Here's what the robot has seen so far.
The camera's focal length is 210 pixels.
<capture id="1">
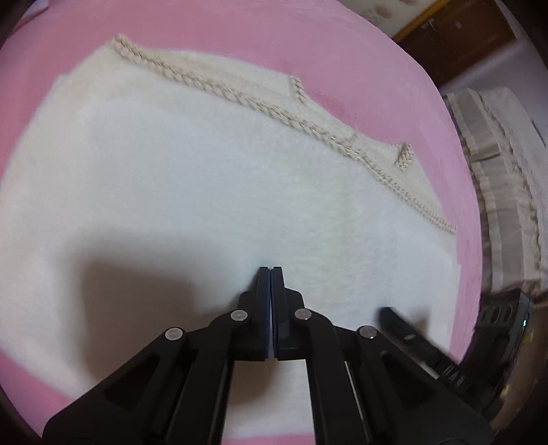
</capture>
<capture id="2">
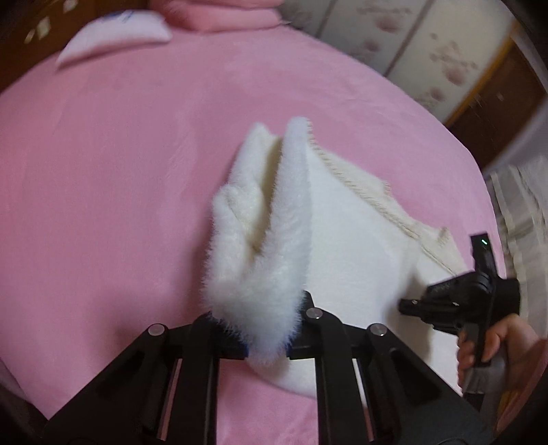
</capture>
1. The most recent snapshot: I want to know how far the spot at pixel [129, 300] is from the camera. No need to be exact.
17 cm.
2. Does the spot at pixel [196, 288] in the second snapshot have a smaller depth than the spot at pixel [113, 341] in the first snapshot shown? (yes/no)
No.
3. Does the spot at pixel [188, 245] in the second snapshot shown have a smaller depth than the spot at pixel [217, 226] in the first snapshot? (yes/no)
No.
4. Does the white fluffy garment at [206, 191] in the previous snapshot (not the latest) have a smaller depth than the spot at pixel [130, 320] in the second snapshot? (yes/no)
Yes.
